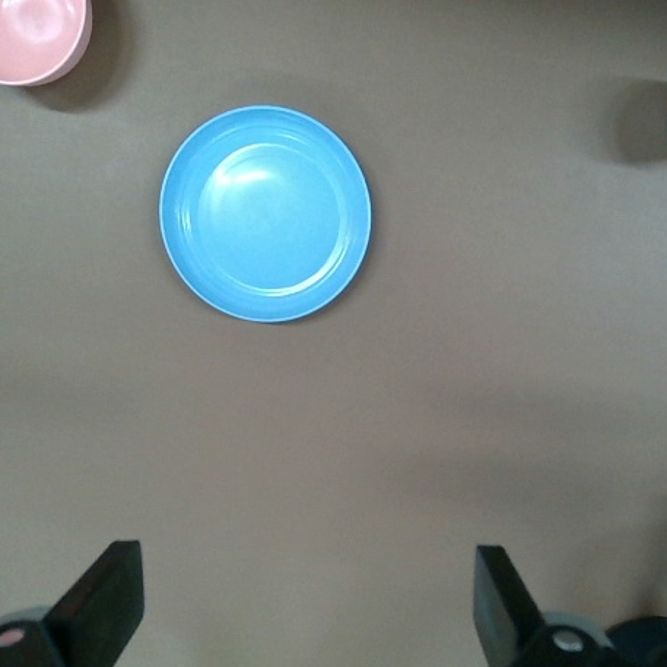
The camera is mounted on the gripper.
Q1. Euclidean distance, fingertips → the blue plate at [264, 203]? I need it in inches. Number only.
A1. 17.3

